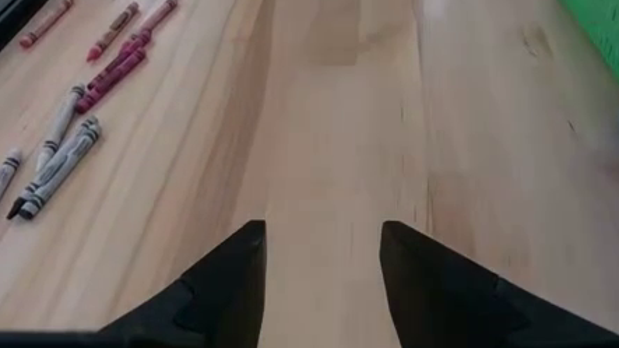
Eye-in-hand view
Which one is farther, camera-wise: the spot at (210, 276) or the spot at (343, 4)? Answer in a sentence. That's the spot at (343, 4).
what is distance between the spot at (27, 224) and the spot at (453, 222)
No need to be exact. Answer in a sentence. My estimate is 25 cm.
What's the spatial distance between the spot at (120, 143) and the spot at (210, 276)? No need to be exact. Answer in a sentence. They're about 27 cm apart.
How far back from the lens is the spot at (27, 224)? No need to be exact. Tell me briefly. Depth: 27 cm.
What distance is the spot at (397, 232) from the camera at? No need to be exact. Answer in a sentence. I'd say 10 cm.
